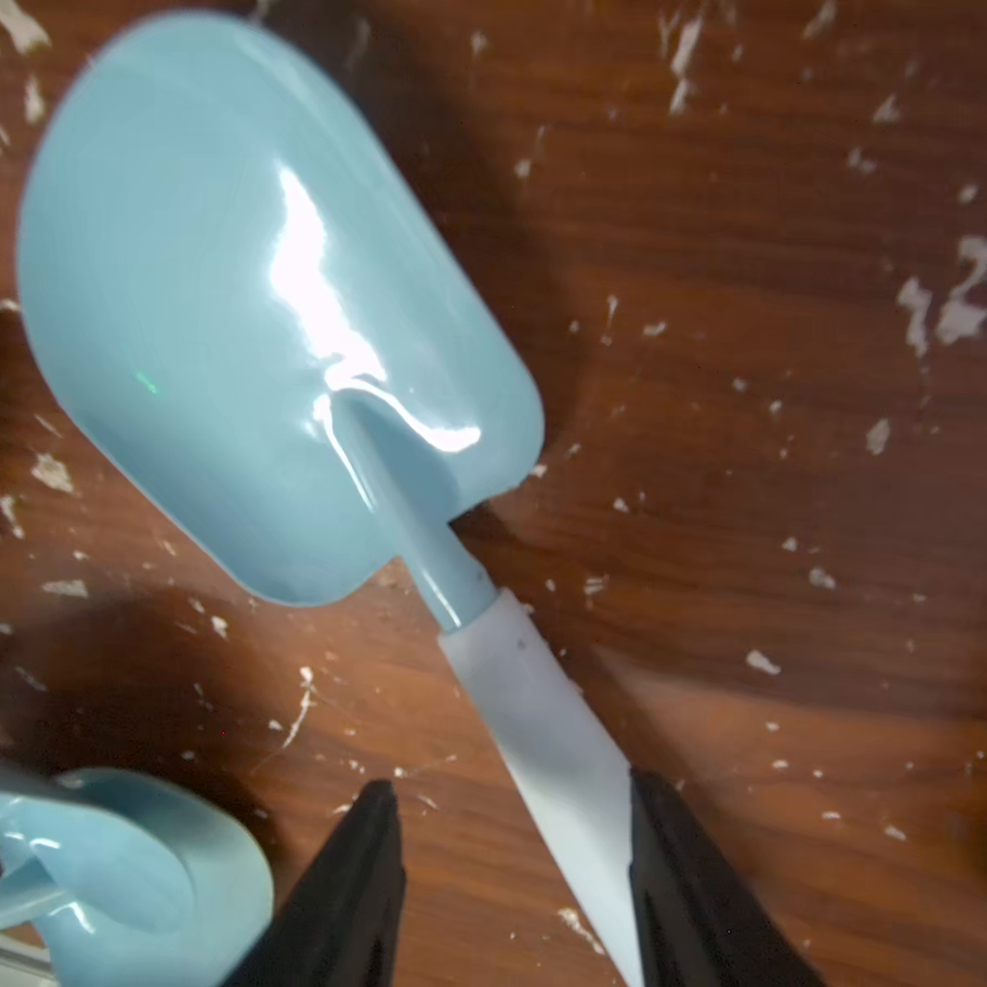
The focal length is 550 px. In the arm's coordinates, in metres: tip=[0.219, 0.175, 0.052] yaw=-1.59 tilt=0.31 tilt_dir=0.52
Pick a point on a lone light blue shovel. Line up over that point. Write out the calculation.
Lone light blue shovel: pixel (261, 324)
Where the gripper would land: (525, 687)
Gap right in the picture ~ -0.050 m
Gap up in the picture ~ 0.077 m
Picture right, in the arm's axes = (cos(yaw), sin(yaw)) = (cos(-1.59), sin(-1.59)) = (-0.019, -1.000)
Picture up, in the arm's axes = (-sin(yaw), cos(yaw)) = (1.000, -0.019)
Move = gap right * picture right + gap up * picture up = -0.050 * (-0.019, -1.000) + 0.077 * (1.000, -0.019) = (0.078, 0.049) m
Target = tip + move = (0.219, 0.175) + (0.078, 0.049) = (0.297, 0.224) m
Distance to move = sqrt(0.078**2 + 0.049**2) = 0.092 m
Lined up already (within 0.02 m)? 0.092 >= 0.02, so no
